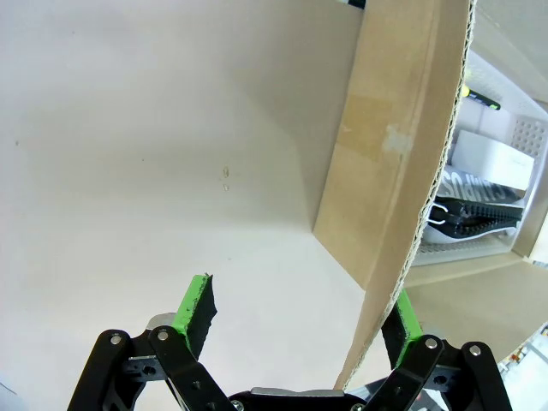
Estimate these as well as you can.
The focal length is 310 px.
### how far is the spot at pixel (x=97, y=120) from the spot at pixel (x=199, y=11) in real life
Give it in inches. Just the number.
4.7

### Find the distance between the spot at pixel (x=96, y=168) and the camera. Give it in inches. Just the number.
9.1

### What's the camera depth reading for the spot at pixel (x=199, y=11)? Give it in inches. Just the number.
8.2

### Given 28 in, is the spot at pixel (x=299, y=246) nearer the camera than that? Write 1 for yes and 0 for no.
1

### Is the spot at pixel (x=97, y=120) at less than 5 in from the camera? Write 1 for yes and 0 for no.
0

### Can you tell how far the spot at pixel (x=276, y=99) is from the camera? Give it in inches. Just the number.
10.3

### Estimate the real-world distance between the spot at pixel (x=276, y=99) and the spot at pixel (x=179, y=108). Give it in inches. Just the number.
3.3

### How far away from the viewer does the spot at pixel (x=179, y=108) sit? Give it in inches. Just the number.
9.3

